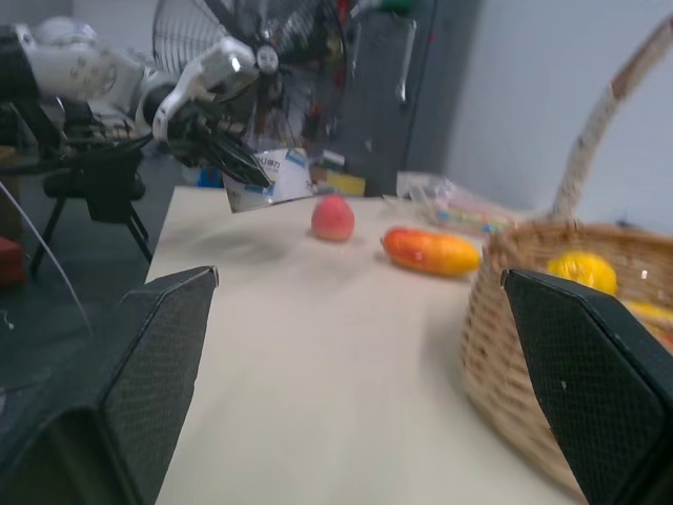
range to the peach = 0.508 m
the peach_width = 0.051 m
